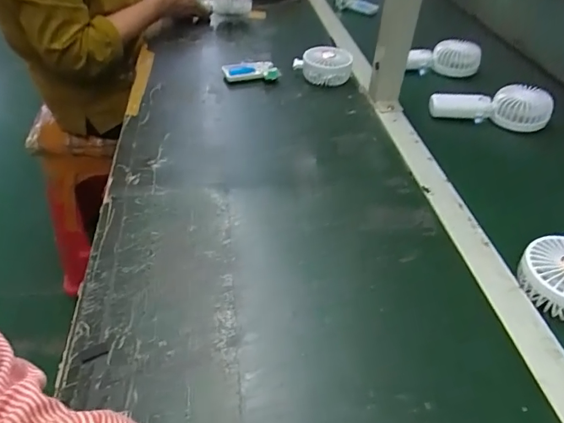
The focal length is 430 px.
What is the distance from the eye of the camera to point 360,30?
1.197 m

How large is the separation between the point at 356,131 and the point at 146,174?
0.320m

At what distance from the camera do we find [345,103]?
0.735 m

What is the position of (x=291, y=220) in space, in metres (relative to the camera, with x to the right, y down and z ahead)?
(0.010, 0.010, 0.496)

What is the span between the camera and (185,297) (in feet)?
1.367

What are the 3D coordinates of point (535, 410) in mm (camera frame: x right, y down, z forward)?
(203, 159, 345)

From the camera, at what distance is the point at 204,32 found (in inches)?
36.35

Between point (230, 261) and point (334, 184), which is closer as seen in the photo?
point (230, 261)

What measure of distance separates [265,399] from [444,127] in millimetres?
564

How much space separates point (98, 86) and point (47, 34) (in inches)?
4.75

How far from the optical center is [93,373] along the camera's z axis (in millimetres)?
358

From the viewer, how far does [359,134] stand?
66.5 cm

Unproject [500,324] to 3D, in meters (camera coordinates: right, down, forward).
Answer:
(0.208, 0.108, 0.409)

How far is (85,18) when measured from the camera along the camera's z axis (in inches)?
30.58

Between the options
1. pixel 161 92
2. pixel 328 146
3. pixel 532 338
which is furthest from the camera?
pixel 161 92

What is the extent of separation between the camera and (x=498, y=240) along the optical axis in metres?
0.719

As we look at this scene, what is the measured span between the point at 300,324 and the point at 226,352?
72 mm

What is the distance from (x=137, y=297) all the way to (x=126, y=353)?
61mm

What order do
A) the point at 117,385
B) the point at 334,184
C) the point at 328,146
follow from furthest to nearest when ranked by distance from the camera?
the point at 328,146
the point at 334,184
the point at 117,385

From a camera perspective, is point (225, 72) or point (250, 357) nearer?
point (250, 357)

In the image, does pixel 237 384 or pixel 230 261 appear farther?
pixel 230 261

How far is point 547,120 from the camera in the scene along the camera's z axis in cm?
69.5

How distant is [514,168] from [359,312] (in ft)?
1.525
